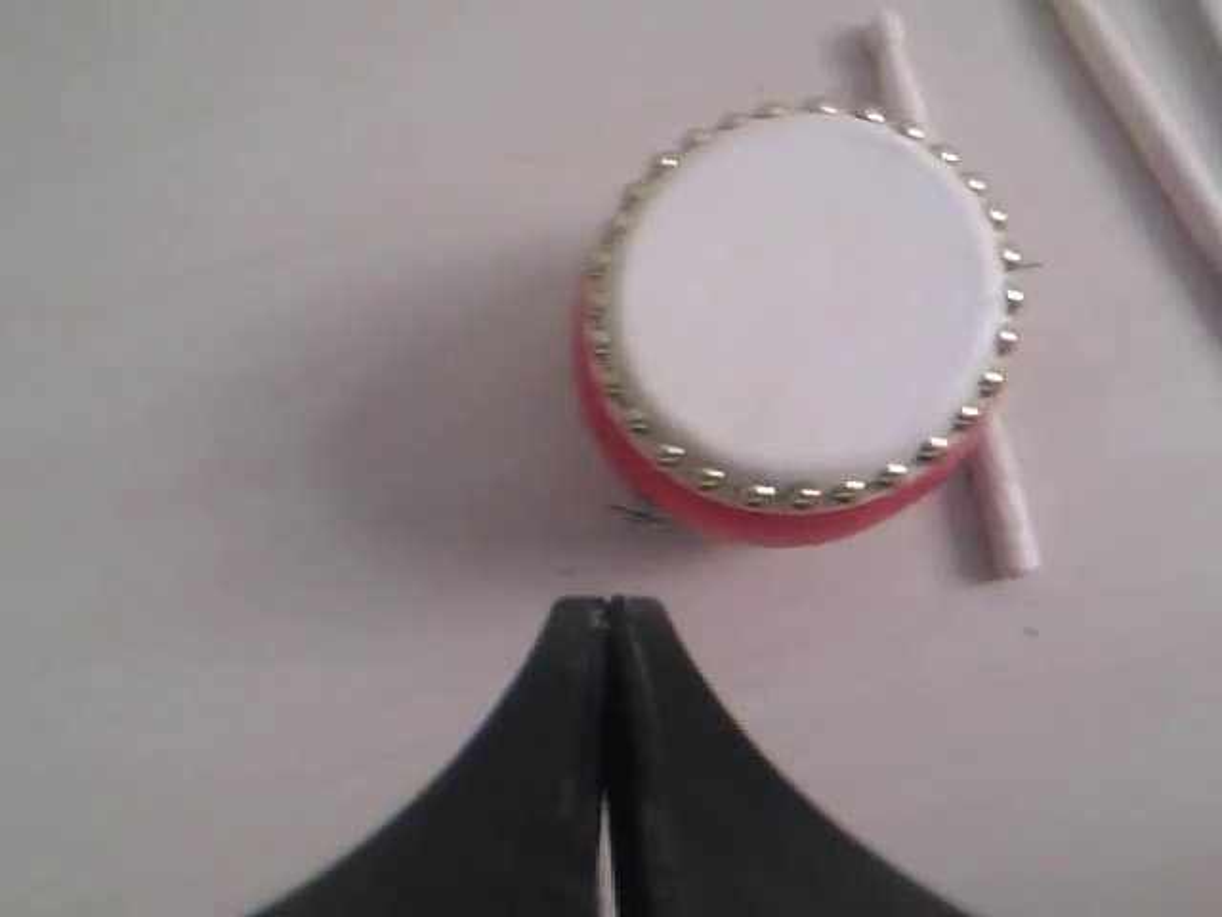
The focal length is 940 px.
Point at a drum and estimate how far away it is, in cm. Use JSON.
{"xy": [799, 295], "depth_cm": 26.0}
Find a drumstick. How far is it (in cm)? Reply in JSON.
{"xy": [990, 467], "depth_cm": 35.1}
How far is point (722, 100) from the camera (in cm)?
39.0
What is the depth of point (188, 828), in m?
0.360
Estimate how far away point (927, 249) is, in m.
0.260
